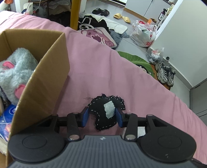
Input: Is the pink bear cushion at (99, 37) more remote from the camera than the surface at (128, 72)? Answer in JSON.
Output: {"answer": true}
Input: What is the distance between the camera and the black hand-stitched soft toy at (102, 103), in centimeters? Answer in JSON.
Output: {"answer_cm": 13.9}
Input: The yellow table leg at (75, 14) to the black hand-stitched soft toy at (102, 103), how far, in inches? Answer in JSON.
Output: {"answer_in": 31.3}
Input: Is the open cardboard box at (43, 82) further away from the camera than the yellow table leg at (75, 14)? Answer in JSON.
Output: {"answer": false}
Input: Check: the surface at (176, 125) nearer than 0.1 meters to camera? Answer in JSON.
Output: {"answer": false}
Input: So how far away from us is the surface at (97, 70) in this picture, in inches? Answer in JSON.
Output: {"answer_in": 7.2}
